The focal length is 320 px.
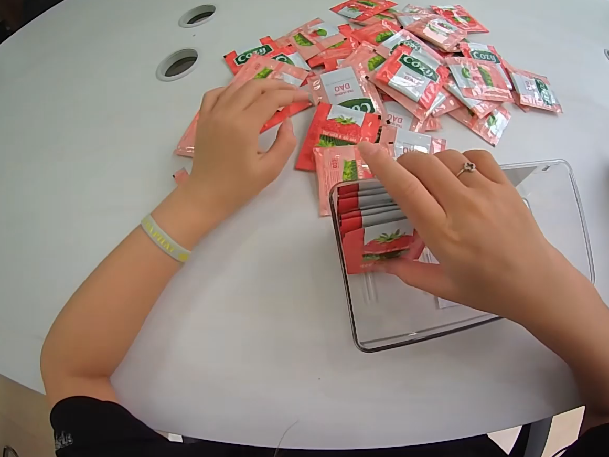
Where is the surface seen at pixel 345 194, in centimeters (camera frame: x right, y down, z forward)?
(2.6, -2.2, 20.7)

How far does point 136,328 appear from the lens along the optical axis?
0.824 feet

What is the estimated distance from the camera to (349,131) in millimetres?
302

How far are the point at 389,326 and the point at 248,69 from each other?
310 millimetres

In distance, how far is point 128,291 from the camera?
238 mm

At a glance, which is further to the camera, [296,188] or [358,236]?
[296,188]

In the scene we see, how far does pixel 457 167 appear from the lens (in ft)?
0.616

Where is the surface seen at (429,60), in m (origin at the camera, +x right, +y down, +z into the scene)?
(0.142, -0.199, 0.319)

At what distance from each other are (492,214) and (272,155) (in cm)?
17.6

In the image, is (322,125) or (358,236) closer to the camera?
(358,236)

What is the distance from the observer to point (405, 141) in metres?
0.295

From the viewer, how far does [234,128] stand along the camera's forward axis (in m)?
0.240

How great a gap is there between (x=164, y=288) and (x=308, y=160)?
179mm

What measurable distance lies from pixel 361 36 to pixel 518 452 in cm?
68.9

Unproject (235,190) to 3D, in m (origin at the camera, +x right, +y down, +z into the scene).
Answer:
(-0.056, -0.031, 0.259)

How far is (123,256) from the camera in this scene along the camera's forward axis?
24.1cm

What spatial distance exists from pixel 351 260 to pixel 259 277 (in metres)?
0.084

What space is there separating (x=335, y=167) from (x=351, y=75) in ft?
0.357

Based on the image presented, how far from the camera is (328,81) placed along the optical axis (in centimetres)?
31.3

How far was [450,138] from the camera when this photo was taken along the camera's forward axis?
0.303 m
